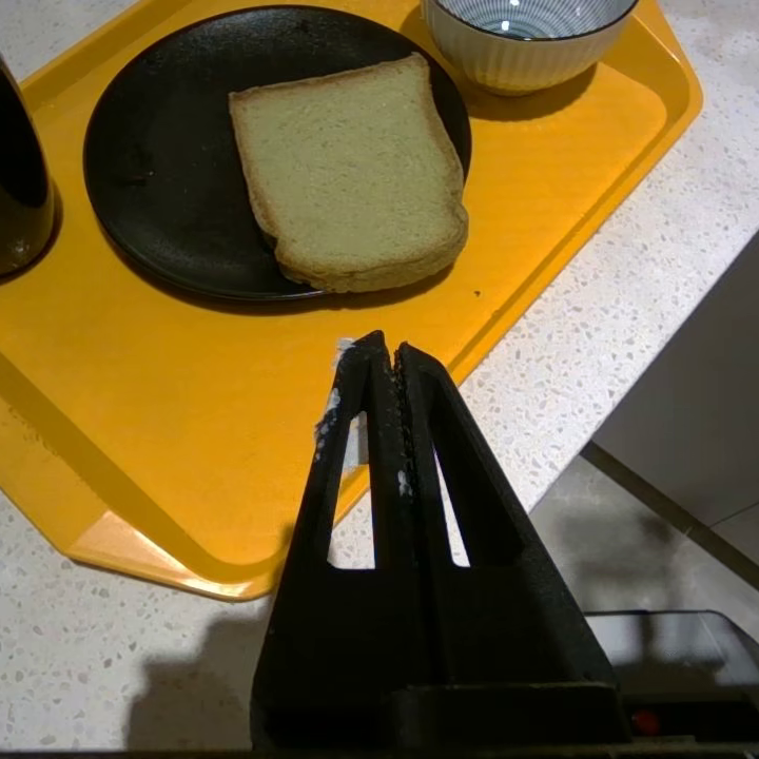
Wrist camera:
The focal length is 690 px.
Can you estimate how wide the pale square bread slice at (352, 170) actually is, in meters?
Close to 0.102m.

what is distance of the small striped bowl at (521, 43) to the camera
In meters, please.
About 0.332m.

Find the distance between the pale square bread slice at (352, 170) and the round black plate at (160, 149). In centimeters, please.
The distance is about 10.7cm.

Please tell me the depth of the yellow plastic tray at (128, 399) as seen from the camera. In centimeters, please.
31.7cm, roughly.

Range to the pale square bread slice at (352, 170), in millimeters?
341mm or so.

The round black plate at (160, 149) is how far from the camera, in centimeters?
About 36.8cm from the camera.

